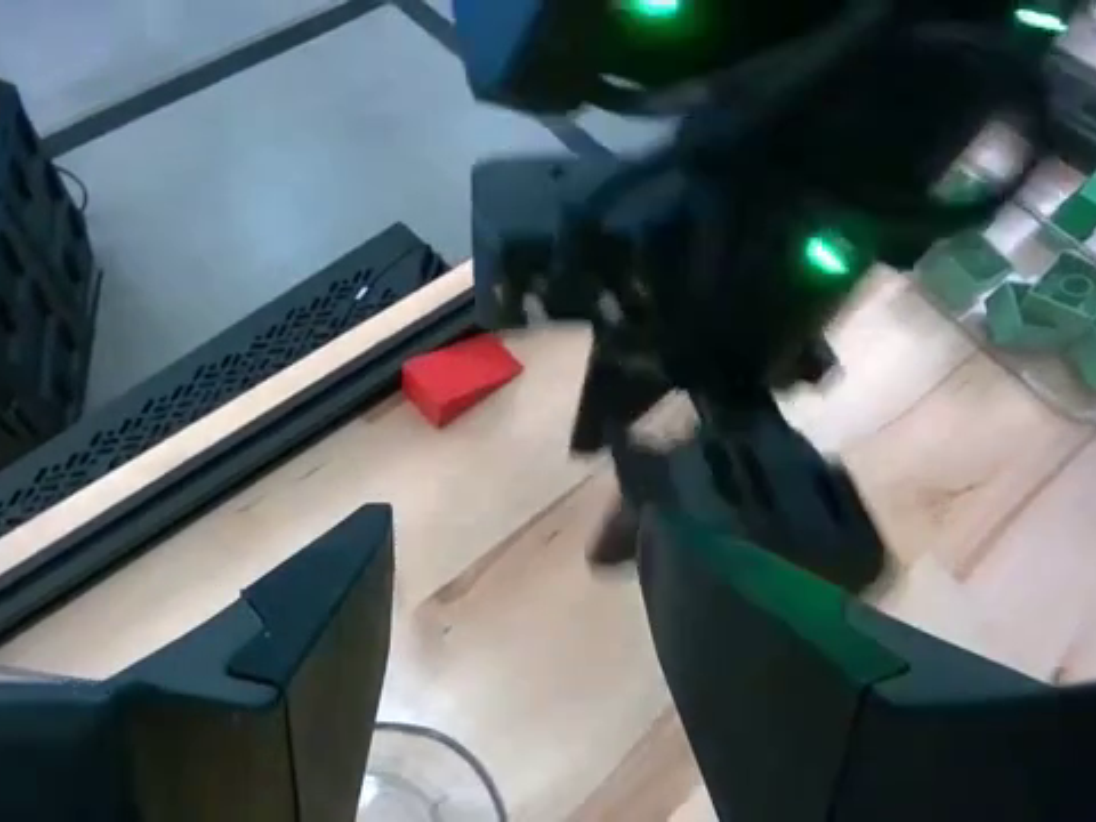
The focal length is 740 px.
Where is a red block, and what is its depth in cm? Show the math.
Position in the image: (462, 373)
Endpoints: (442, 350), (478, 401)
Size in pixels = √((478 - 442)² + (401 - 350)²) = 62 px
Physical size ≈ 3.2 cm
Distance = focal length × physical size / size in pixels = 740 × 3.2 / 62 = 38.2 cm
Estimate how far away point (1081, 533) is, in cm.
36.7
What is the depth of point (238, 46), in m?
1.807
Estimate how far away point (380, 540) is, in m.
0.095
